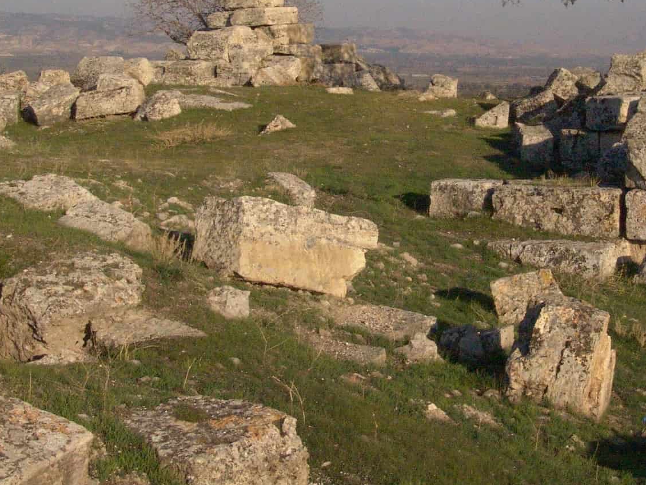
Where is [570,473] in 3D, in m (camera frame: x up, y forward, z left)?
(-1.69, 6.85, -1.83)

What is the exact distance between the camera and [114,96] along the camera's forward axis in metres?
24.3

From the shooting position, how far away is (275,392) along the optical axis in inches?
281

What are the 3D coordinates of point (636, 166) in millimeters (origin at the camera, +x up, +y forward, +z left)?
(1225, 14655, -5139)

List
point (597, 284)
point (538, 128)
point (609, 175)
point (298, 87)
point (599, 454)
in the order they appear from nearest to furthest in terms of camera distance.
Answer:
point (599, 454), point (597, 284), point (609, 175), point (538, 128), point (298, 87)

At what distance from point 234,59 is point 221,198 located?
698 inches

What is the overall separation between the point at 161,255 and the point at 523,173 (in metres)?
11.1

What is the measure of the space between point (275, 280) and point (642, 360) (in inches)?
161

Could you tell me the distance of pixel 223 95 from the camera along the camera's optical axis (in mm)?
26283

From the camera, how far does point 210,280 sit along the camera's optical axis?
9687 millimetres

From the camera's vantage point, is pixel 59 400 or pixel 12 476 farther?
pixel 59 400

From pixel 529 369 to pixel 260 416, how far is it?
3.25 meters

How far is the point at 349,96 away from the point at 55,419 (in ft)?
75.2

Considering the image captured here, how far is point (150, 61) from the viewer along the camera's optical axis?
29.3 m

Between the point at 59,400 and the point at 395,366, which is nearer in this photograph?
the point at 59,400

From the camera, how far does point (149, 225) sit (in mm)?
12067

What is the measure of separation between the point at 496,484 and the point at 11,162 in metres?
11.1

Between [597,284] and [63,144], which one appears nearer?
[597,284]

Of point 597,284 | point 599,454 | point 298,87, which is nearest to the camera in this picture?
point 599,454

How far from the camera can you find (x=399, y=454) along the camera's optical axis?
6500mm

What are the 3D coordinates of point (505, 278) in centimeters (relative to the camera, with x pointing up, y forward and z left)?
(-42, 1071, -214)

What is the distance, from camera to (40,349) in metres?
8.15

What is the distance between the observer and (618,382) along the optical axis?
924 cm
